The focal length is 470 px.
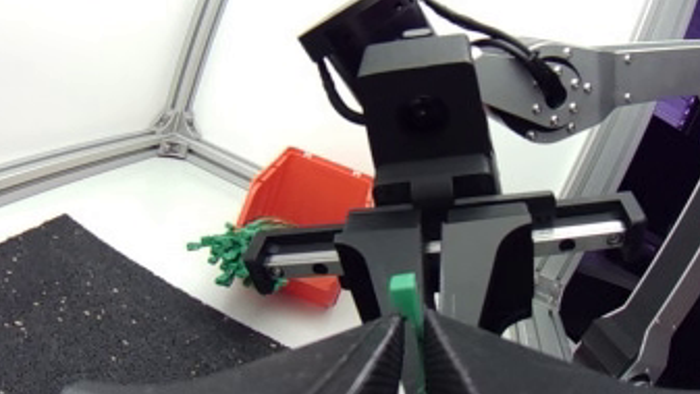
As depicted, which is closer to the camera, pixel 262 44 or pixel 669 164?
pixel 262 44

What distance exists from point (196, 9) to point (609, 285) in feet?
4.257

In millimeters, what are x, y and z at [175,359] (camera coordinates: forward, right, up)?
(384, -159, -143)

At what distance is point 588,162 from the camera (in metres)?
0.673

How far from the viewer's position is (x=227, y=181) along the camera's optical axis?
83.1cm

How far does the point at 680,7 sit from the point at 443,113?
0.665 m

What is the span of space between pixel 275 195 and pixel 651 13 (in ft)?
2.137

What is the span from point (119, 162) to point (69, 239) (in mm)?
278

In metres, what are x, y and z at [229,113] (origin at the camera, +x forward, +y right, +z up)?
(0.845, -0.225, 0.154)

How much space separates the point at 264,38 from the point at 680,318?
750mm

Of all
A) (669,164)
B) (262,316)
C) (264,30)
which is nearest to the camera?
(262,316)

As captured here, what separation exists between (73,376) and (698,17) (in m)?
2.968

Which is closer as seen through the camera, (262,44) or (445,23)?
(445,23)

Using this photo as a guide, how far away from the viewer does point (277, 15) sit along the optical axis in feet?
2.555

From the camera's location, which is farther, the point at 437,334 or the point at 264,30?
the point at 264,30

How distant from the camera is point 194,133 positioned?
85.7 cm

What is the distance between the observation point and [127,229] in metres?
0.566

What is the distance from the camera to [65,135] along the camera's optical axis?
0.616m

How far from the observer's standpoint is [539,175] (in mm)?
738

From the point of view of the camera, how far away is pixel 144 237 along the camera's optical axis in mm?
562

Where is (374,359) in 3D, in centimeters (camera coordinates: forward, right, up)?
(7.2, 0.4, -2.6)

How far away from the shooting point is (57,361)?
0.317 m

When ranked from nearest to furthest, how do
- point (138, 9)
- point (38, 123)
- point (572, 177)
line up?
point (38, 123)
point (138, 9)
point (572, 177)
